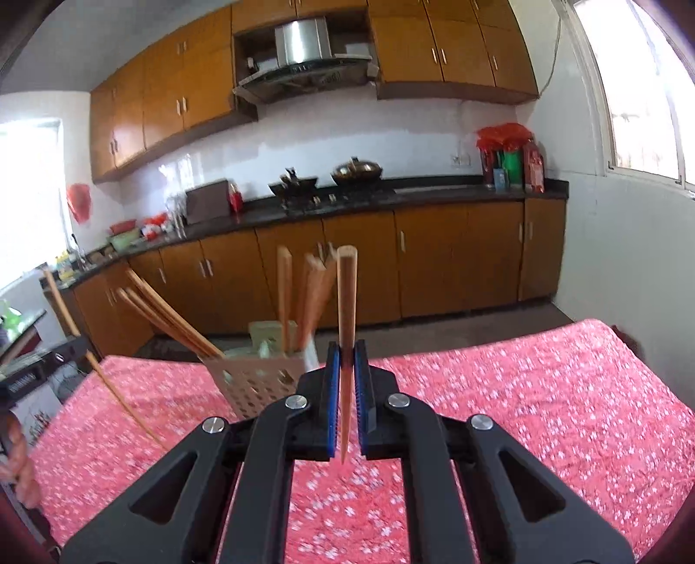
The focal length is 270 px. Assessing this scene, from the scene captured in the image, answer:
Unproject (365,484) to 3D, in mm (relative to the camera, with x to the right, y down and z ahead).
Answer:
(21, 228, 239)

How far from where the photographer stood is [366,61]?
3.757 ft

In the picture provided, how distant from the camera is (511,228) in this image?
4.411 ft

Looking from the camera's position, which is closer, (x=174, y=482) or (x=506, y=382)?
(x=174, y=482)

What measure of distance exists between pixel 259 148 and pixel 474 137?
1633 millimetres

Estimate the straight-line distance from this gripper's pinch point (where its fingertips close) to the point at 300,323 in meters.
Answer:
0.114

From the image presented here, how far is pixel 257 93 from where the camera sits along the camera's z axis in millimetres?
1362

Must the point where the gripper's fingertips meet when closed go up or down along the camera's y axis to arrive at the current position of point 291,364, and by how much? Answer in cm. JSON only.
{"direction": "down", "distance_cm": 5.0}

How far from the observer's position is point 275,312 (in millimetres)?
1617

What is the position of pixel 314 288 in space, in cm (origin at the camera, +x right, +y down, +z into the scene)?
(-2.4, 0.5, 20.2)

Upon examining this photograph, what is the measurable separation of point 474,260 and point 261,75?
1660 millimetres

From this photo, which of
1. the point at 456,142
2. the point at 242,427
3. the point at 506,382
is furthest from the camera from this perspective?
the point at 456,142

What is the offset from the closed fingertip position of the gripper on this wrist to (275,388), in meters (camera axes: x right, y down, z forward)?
(-0.085, 0.088, 0.160)

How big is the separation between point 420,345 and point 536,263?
94.1 cm

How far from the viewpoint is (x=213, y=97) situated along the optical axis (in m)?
1.274

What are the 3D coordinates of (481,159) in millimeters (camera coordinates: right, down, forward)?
(1000, -914, 1676)

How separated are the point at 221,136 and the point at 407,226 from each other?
1.601 metres

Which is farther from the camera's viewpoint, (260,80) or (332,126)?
(332,126)

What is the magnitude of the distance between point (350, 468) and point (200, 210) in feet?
7.046

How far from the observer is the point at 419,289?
152.5 centimetres

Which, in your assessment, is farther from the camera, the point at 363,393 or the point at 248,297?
the point at 248,297

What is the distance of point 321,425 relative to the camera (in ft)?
0.224

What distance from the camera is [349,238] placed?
4.666 ft

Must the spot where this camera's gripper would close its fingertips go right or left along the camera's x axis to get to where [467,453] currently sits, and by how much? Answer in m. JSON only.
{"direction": "right", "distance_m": 0.031}

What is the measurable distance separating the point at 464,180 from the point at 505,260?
725 millimetres

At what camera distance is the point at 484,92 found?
1.307 meters

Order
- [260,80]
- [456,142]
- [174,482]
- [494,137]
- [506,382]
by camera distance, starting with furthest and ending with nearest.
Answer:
1. [456,142]
2. [494,137]
3. [260,80]
4. [506,382]
5. [174,482]
